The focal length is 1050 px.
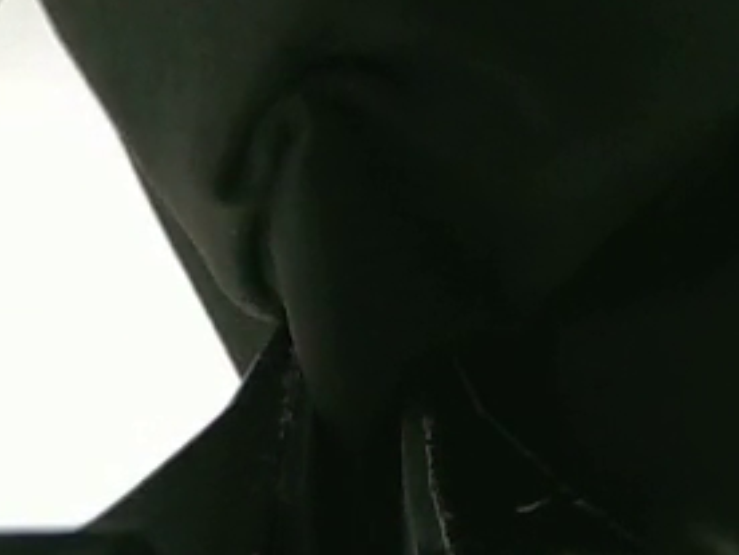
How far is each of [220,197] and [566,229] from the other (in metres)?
0.045

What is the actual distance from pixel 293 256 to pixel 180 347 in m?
0.248

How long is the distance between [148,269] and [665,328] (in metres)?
0.243

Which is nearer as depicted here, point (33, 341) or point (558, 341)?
point (558, 341)

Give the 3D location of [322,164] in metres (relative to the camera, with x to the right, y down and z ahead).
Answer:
(-0.006, -0.013, 0.122)

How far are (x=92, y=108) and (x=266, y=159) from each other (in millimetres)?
244

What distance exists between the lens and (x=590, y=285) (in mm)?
143

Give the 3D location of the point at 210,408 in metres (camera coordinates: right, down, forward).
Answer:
(-0.055, 0.045, 0.364)

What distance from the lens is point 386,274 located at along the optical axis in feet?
0.401

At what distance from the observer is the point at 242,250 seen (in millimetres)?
136

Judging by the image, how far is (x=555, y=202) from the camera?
13.1cm

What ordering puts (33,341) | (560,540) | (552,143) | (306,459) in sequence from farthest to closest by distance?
(33,341)
(552,143)
(306,459)
(560,540)

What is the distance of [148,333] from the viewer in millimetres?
364

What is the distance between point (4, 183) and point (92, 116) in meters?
0.044

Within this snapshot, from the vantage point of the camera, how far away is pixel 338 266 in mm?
120

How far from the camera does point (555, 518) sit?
0.081 meters

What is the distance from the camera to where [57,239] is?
0.368 metres

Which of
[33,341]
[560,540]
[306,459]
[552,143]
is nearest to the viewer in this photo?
[560,540]

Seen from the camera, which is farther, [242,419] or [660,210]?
[660,210]

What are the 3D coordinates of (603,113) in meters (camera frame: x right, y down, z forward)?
(0.029, -0.020, 0.129)

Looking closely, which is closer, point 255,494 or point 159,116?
point 255,494

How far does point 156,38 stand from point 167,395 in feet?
0.794

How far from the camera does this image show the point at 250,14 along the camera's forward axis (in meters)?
0.127
